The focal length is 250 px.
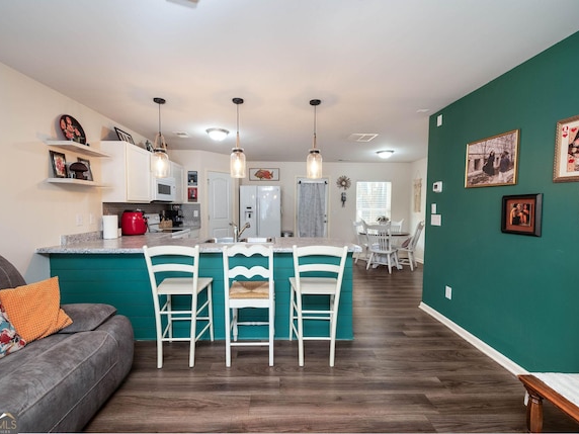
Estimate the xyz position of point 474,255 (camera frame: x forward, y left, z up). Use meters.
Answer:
(2.49, -1.75, -0.37)

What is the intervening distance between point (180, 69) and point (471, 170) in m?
2.77

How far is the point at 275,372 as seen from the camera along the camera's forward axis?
1.91 m

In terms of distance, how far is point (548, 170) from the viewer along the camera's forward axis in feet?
6.05

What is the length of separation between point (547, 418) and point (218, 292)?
243cm

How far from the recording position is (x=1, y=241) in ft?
6.01

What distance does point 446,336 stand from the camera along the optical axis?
2.56m

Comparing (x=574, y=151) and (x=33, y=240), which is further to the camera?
(x=33, y=240)

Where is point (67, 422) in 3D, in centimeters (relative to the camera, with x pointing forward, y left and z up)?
(118, 110, -101)

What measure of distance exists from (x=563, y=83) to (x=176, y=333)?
3568mm

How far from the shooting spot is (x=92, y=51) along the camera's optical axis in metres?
1.70

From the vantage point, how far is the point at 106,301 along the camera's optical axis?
2276 millimetres

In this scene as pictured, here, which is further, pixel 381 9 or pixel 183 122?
pixel 183 122

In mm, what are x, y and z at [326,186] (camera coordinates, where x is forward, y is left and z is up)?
(6215, -883, 748)

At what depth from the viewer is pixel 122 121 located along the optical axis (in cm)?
316

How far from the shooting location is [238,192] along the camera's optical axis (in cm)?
554

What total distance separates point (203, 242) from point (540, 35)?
3.20 metres

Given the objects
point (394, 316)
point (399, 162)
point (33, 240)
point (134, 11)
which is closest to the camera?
point (134, 11)

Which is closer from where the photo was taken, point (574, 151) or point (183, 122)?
point (574, 151)

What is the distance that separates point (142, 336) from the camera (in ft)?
7.66

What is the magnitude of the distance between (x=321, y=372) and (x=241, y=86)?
2500 millimetres

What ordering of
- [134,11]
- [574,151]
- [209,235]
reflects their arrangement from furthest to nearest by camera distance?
[209,235] > [574,151] > [134,11]

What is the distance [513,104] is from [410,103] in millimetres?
862
